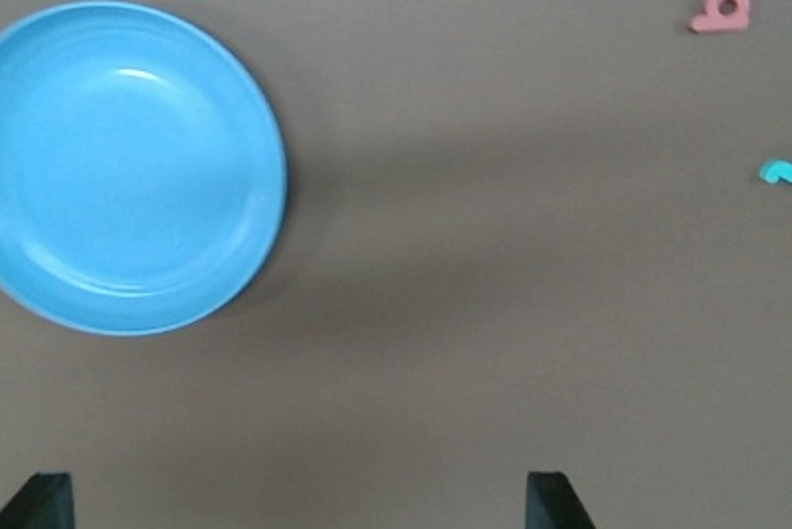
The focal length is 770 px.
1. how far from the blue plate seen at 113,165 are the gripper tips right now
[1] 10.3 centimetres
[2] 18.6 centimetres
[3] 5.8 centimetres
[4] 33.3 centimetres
[4] 33.3 centimetres
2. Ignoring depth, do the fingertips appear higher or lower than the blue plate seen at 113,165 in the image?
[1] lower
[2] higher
[1] lower
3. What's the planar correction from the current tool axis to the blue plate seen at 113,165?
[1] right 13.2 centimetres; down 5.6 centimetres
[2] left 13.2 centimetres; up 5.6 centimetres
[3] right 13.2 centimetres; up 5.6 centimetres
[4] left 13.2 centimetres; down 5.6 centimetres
[2] left 13.2 centimetres; up 5.6 centimetres
